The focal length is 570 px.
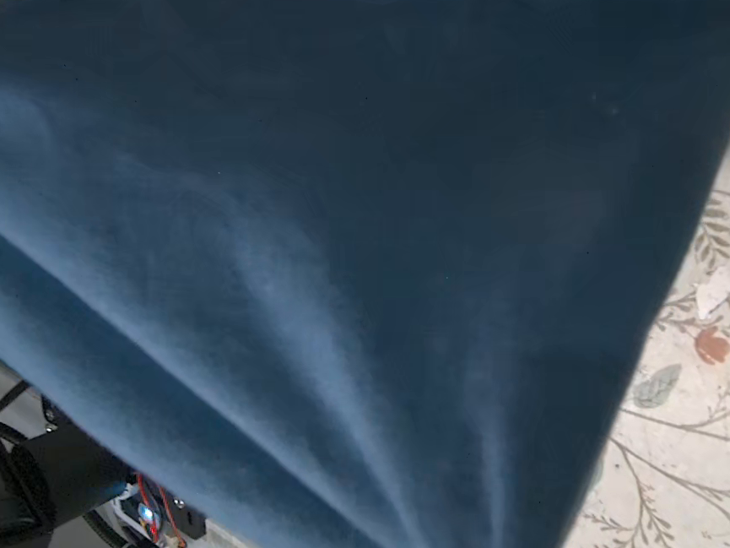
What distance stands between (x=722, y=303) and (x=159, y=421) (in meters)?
0.172

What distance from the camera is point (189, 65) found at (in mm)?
181

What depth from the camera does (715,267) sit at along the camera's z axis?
17.5 centimetres

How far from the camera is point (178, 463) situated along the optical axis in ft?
0.433

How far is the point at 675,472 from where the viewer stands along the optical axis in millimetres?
196

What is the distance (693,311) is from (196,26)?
7.30 inches

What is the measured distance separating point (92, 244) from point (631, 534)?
211mm

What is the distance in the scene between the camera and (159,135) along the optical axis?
0.158m

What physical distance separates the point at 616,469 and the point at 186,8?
0.721ft

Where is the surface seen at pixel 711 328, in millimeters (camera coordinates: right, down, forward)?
(121, 18, 179)

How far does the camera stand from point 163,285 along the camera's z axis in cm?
13.2

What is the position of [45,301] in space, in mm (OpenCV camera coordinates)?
(-74, 7, 158)

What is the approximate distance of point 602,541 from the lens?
22.4cm

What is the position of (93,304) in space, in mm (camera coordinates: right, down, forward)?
(-58, 7, 144)

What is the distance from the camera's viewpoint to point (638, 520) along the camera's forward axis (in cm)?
21.1

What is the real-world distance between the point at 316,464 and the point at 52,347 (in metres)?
0.078

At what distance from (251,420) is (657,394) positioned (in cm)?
15.5

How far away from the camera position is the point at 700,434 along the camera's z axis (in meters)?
0.187
